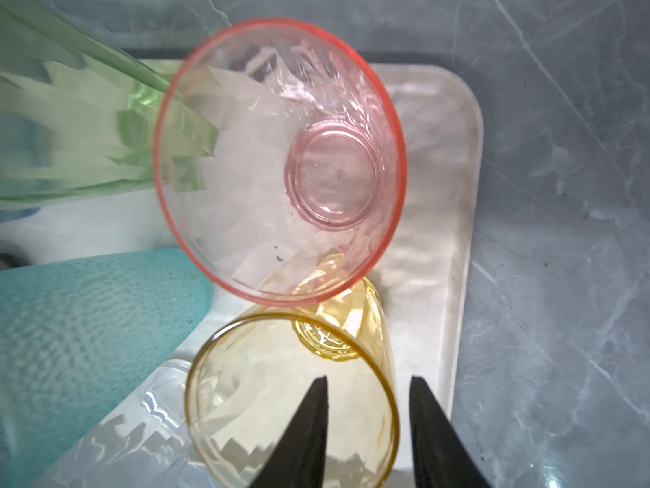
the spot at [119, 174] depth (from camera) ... 0.14 m
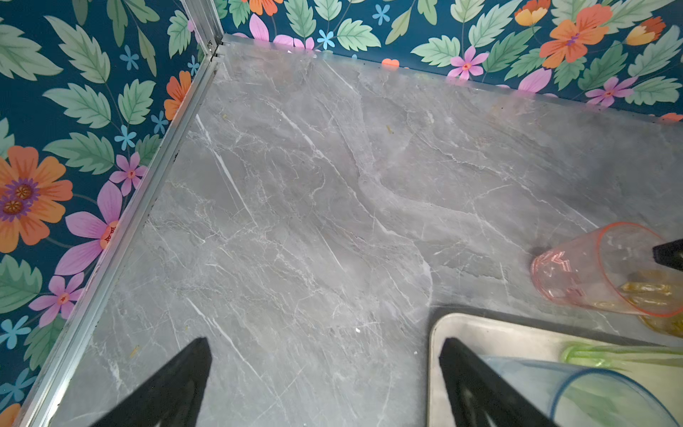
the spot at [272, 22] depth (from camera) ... 0.43 m
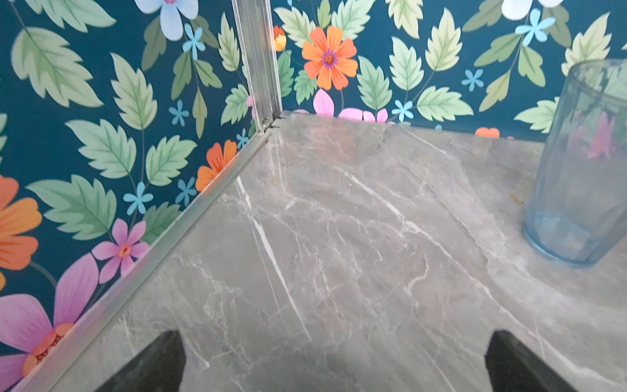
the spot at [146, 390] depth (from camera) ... 0.08 m
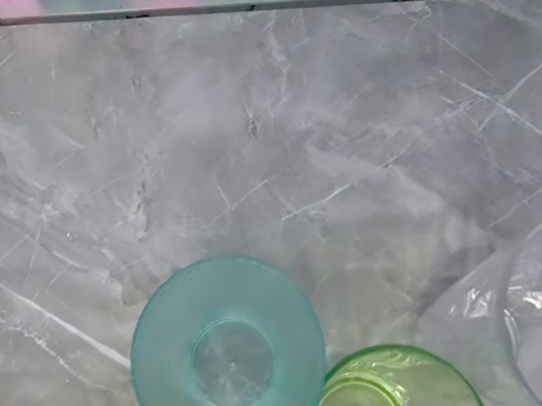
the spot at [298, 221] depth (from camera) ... 0.35 m
